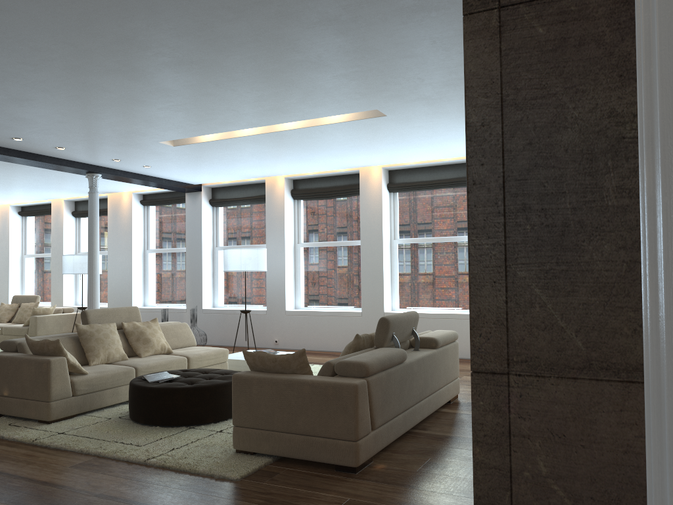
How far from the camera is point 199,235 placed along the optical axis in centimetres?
1103

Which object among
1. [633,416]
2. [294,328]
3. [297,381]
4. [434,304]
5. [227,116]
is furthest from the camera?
[294,328]

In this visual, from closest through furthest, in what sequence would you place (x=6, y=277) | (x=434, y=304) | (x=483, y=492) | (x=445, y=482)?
(x=483, y=492), (x=445, y=482), (x=434, y=304), (x=6, y=277)

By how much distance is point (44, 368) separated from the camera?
512 cm

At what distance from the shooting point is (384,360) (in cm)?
423

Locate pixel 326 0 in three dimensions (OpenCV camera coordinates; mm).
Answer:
(-59, -1564, 3617)

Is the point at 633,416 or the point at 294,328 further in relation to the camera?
the point at 294,328

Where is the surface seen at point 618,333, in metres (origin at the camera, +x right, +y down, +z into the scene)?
(0.71, 0.20, 1.46)

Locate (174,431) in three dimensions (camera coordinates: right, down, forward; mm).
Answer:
(-1331, 1472, 4789)

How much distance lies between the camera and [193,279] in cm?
1107

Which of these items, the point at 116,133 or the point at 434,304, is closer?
the point at 116,133

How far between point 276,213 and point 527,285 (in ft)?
29.1

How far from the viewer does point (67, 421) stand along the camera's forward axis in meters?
5.21

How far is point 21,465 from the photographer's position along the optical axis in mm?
4057

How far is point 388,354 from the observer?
14.3 feet

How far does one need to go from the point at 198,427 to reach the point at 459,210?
5.68 meters

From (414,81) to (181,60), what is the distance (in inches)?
78.7

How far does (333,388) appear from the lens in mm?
3843

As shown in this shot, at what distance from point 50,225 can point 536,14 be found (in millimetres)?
13906

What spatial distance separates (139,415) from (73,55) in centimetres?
299

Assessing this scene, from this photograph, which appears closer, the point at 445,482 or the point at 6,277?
the point at 445,482

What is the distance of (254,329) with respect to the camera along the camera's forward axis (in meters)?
10.4

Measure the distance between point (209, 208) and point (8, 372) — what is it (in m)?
6.21
